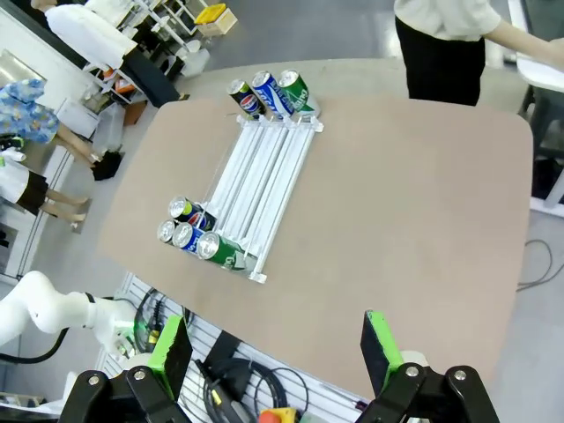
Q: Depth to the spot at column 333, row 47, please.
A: 209.3 cm
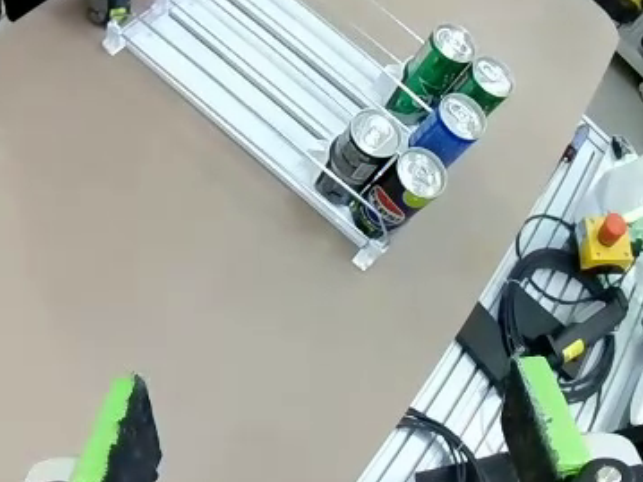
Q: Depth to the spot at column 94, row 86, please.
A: 65.1 cm
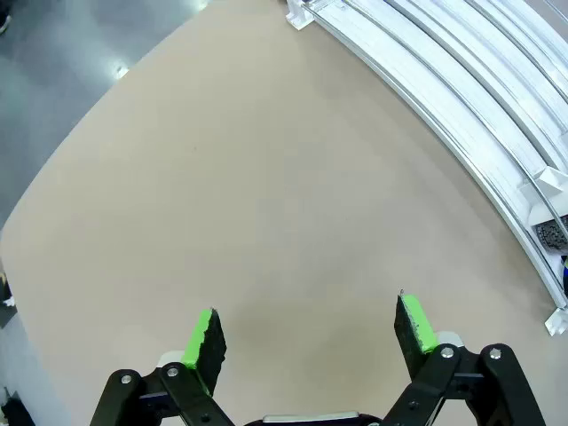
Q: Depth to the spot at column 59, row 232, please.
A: 30.6 cm
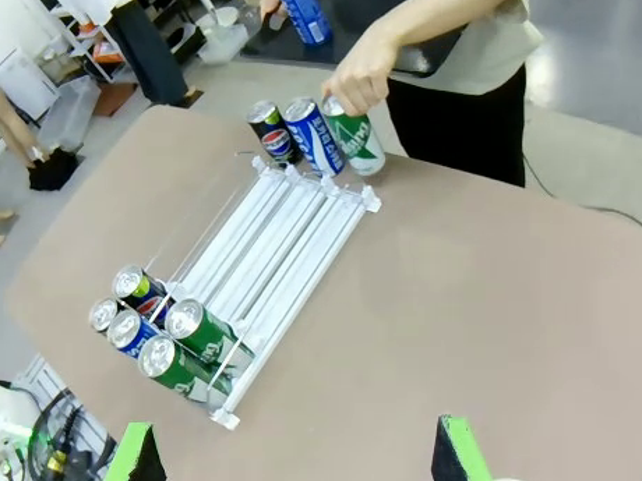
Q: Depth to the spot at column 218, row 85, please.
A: 283.3 cm
